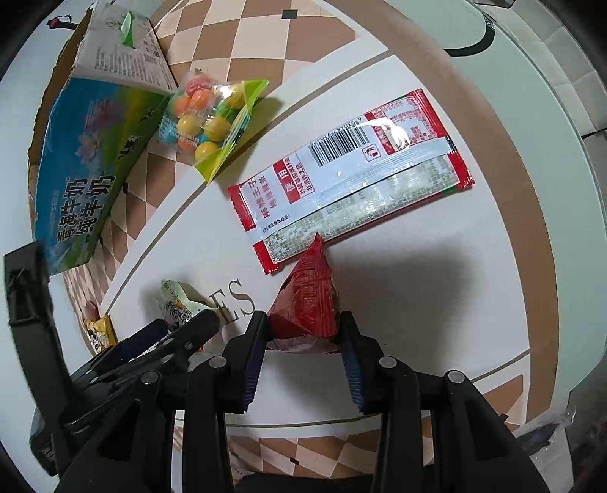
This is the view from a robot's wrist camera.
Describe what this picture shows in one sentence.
A black robotic gripper holds a small red packet above a round table with other packets and a blue and green carton on it.
Tell me the distance from the viewpoint to the red snack packet at (305, 303). Answer in millimeters. No need to be exact.
102 millimetres.
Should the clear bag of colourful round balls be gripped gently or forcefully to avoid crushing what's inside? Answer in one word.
Gently
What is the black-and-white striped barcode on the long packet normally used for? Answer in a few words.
Scanning to identify the product
